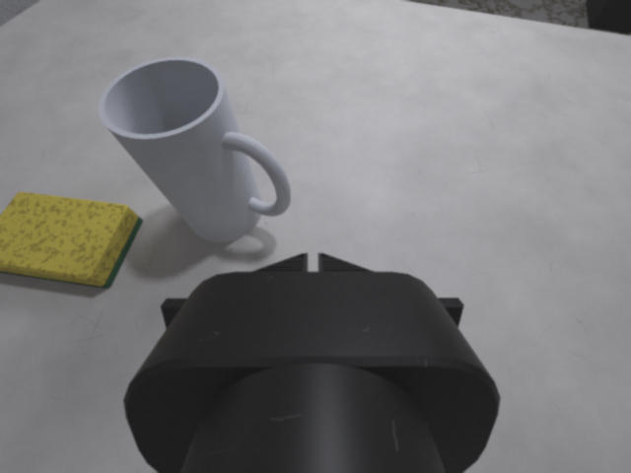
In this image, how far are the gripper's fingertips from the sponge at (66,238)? 7.6 inches
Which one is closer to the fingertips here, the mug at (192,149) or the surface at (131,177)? The mug at (192,149)
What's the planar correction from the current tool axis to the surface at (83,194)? Left 8.4 inches, then up 0.4 inches
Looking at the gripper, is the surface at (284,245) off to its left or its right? Left
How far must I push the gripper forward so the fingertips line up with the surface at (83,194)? 4.5 inches
